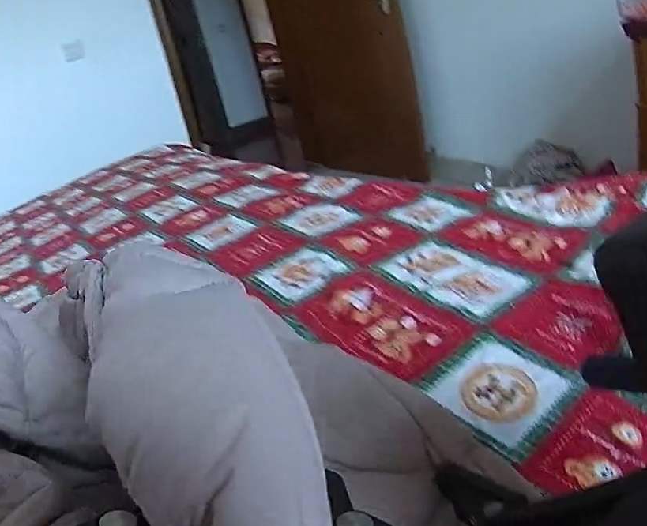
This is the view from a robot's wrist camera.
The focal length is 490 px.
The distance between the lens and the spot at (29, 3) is 1684 mm.
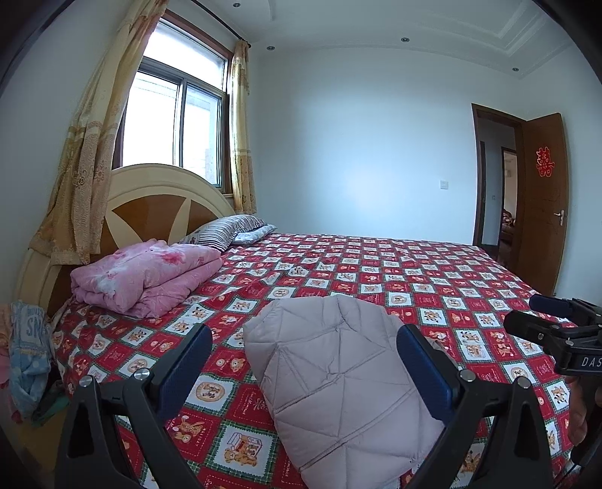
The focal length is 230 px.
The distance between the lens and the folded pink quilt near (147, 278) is 580 mm.
